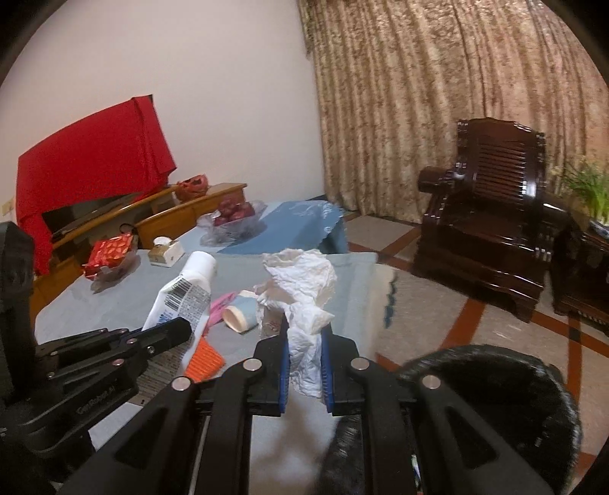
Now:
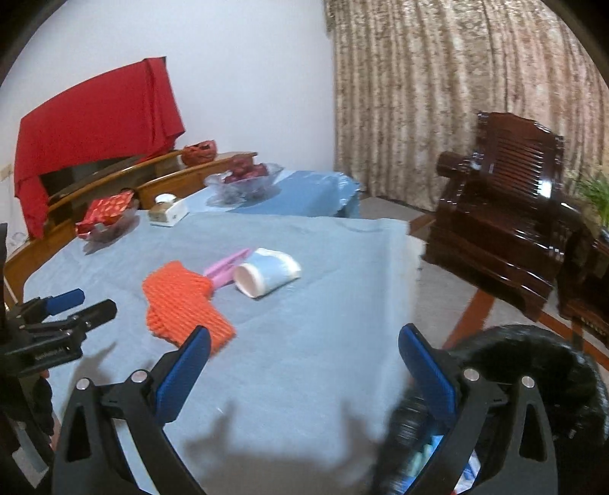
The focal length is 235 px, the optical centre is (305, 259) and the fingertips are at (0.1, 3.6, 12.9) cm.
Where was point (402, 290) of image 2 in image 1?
[363, 322]
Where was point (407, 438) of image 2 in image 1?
[346, 443]
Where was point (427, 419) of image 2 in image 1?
[364, 428]
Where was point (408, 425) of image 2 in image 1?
[348, 431]
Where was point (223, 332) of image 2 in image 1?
[215, 362]
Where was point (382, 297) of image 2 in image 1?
[345, 330]
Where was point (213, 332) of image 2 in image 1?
[207, 363]
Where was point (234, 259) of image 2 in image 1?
[223, 300]
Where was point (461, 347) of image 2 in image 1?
[408, 368]
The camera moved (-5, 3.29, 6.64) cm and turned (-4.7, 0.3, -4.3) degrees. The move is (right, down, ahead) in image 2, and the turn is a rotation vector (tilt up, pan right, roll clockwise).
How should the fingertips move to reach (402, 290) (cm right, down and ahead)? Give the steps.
Match in image 1: (363, 322)
Lens distortion: too large to triangulate
Depth by eye ≈ 28.8 cm
Right of the camera ≈ 12.8 cm
Down from the camera ≈ 4.1 cm
Offset = (right, down, depth) - fingertips = (12.8, 4.1, 28.8) - (0.1, 3.6, 12.9) = (12.7, 0.5, 15.9) cm
Between the fingers? no
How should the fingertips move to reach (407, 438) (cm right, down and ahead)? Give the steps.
Match in image 1: (346, 443)
Lens distortion: too large to triangulate
Depth by eye ≈ 12.7 cm
Right of the camera ≈ 7.8 cm
Down from the camera ≈ 13.7 cm
Offset = (right, down, depth) - fingertips = (7.8, 13.7, 12.7) - (0.1, 3.6, 12.9) = (7.7, 10.1, -0.2) cm
Between the fingers? no
